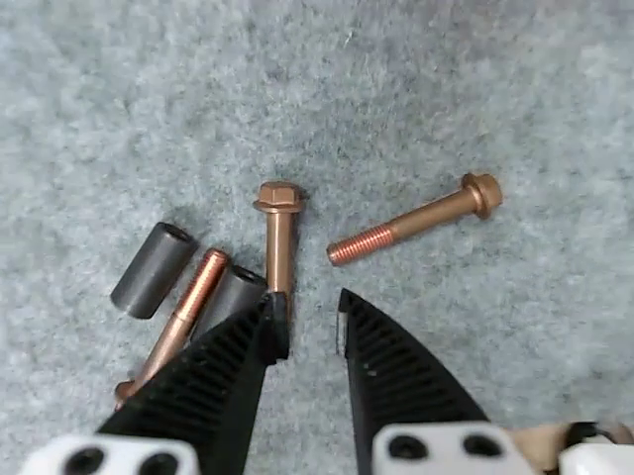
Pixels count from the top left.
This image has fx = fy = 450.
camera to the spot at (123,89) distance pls 16.7 cm
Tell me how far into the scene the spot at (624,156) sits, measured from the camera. 19.8 cm
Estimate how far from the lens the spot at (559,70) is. 18.7 cm
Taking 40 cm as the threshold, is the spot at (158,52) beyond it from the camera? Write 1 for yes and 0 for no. 0
